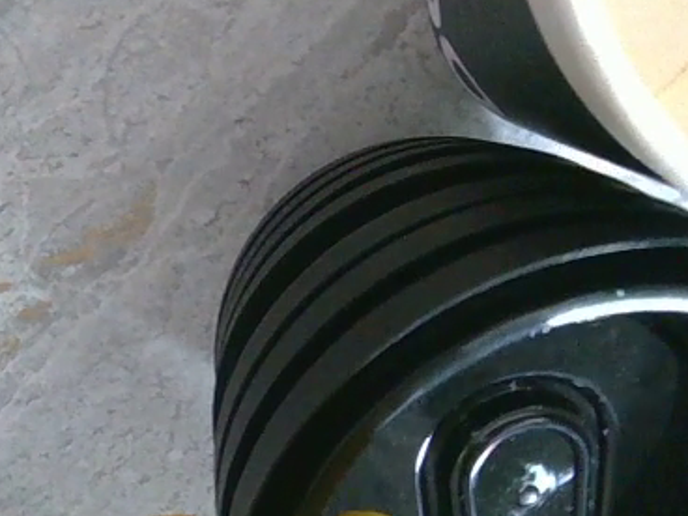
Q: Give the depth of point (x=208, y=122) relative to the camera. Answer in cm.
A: 16.6cm
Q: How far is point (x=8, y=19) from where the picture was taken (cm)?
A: 15.8cm
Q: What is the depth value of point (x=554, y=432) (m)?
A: 0.105m
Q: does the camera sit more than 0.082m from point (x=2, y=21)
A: yes
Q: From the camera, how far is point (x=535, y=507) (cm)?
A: 10.9cm
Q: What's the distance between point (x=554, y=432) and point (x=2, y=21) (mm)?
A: 141mm
